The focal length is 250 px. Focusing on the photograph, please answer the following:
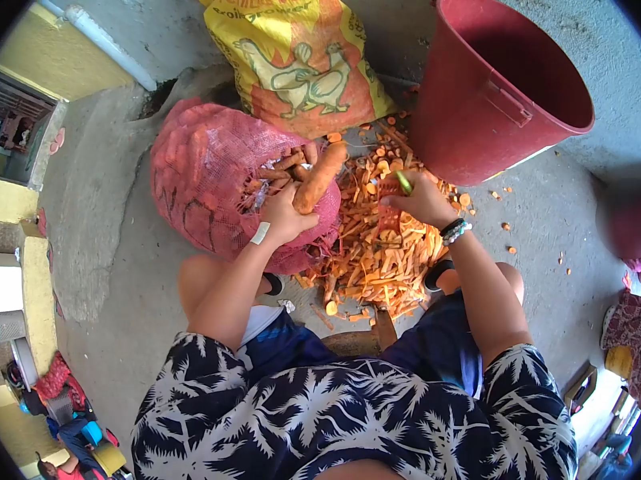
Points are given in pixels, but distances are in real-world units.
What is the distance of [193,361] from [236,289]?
0.420 feet

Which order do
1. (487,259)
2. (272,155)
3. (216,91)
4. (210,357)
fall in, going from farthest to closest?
(216,91) → (272,155) → (487,259) → (210,357)

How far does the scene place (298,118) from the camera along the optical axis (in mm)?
676

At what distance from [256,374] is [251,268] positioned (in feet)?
0.564

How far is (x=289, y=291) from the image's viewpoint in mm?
818

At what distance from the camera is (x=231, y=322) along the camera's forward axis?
321 mm

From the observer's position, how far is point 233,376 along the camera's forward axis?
219 millimetres

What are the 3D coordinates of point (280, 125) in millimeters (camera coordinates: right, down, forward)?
(-124, -357, 699)

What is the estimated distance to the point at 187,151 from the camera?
59.7 centimetres

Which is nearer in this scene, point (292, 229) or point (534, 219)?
point (292, 229)

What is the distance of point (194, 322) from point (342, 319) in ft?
1.820

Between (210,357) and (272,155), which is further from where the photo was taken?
(272,155)

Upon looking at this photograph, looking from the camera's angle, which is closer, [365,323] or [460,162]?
[460,162]

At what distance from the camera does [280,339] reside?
391 mm

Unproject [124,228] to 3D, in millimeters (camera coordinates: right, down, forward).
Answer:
(-1000, -61, 962)

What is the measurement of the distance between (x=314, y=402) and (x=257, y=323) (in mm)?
218

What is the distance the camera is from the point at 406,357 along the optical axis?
14.41 inches

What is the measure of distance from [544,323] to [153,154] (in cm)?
161.7

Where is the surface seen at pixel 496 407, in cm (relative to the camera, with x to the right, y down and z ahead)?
(18.9, 18.0, 16.6)

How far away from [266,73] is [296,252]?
1.701 ft

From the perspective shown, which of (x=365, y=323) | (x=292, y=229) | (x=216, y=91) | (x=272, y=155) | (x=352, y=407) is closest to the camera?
(x=352, y=407)

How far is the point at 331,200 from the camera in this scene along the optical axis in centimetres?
64.1

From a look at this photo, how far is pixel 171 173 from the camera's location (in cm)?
61.5
